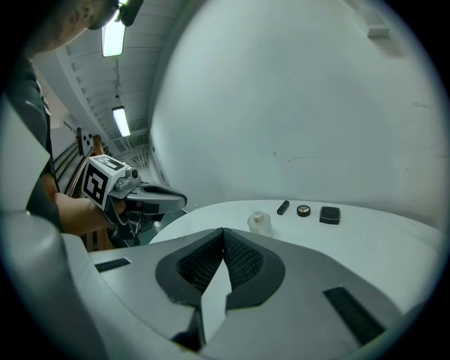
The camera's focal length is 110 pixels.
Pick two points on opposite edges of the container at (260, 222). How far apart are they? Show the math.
Real size ≈ 6.6 cm
Edge pixels: (247, 223), (271, 223)
Size in pixels = 271 - 247 = 24 px
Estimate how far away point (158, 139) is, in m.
1.817
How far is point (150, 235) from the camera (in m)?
1.746
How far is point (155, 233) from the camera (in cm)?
182.7
